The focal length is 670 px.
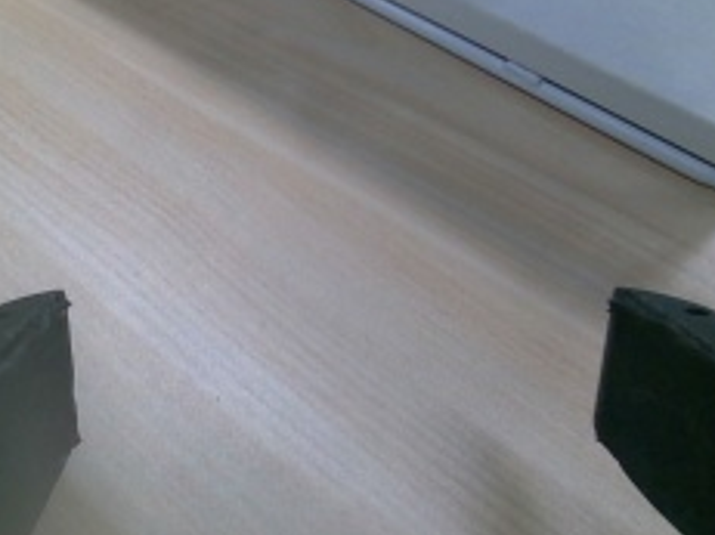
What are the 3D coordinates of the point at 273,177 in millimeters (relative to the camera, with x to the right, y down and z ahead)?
(-20, -21, 157)

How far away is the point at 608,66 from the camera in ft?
0.54

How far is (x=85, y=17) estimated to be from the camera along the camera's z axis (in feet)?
0.60

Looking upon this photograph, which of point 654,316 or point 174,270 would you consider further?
point 174,270

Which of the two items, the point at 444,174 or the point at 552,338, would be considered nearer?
the point at 552,338

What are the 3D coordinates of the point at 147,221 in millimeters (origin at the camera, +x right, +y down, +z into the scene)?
(-47, -10, 146)

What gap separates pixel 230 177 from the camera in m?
0.16

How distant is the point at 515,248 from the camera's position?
153 millimetres

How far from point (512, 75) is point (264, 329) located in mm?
95

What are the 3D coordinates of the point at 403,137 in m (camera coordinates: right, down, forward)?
(0.011, -0.032, 0.168)

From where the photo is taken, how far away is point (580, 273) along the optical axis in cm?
15.2

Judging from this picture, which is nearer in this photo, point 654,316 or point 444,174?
point 654,316

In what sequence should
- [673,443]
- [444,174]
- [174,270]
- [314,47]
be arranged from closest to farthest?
[673,443]
[174,270]
[444,174]
[314,47]

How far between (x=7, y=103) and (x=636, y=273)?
0.506 feet

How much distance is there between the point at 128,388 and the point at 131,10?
0.378 ft

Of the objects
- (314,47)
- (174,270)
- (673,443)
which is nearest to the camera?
(673,443)

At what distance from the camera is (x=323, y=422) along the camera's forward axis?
0.414 feet

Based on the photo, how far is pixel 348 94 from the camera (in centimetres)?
17.5

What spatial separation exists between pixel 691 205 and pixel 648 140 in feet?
0.06

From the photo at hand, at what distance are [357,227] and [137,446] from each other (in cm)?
6.7

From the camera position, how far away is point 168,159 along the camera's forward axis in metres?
0.16

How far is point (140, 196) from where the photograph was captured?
0.492 feet

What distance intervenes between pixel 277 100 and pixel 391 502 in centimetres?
10.2
